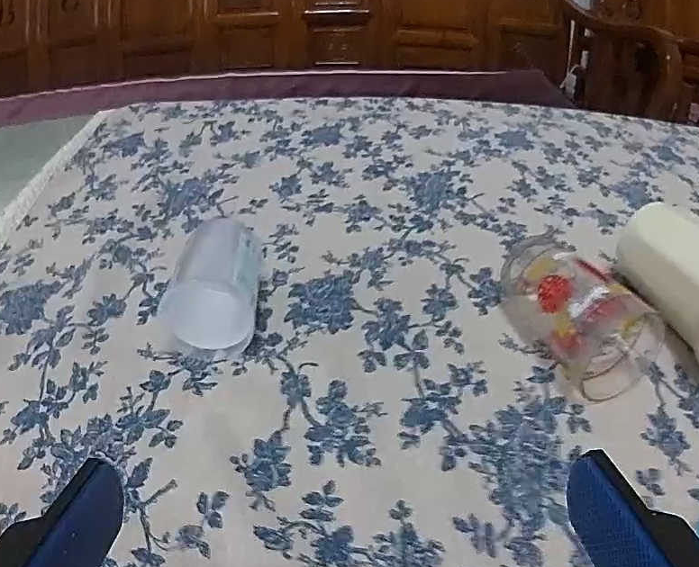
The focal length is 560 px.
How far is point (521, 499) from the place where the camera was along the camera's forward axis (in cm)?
25.6

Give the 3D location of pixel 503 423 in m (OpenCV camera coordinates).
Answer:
(0.087, 0.078, 0.296)

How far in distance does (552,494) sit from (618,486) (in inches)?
7.30

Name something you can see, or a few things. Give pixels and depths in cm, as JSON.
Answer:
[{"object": "translucent plastic cup", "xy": [213, 286], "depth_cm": 32.2}]

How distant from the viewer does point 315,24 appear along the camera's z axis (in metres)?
1.289

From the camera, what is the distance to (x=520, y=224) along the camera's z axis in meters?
0.479

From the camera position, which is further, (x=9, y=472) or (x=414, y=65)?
(x=414, y=65)

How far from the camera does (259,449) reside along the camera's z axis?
281mm

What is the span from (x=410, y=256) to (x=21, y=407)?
30.3 centimetres

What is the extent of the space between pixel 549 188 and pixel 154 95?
38.18 inches

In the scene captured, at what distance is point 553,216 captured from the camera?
494 millimetres

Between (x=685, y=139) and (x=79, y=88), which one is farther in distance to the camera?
(x=79, y=88)

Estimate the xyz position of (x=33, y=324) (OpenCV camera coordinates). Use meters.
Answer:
(-0.230, 0.028, 0.355)

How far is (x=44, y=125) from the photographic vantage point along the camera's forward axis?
2.345 feet

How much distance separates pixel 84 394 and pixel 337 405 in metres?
0.155

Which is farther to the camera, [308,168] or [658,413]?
[308,168]

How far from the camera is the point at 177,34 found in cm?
128.8

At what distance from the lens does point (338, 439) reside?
0.287m
